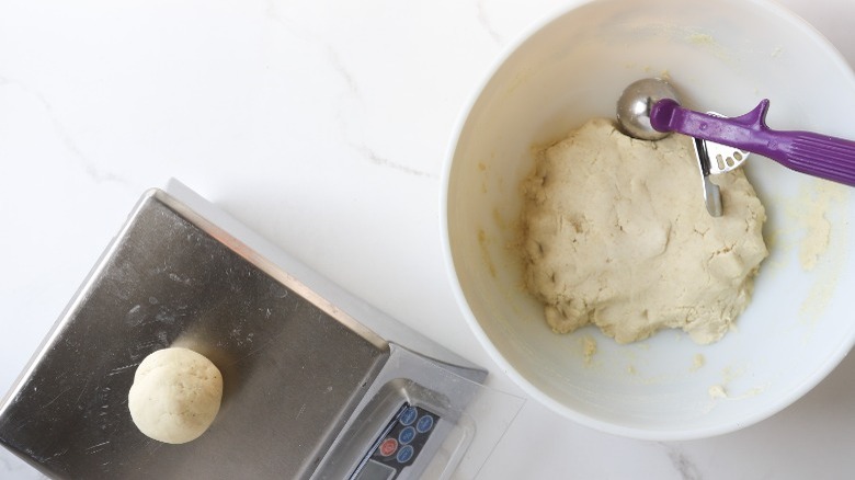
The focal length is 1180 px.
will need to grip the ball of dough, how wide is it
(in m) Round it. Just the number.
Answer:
0.06
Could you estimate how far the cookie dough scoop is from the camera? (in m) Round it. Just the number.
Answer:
0.71
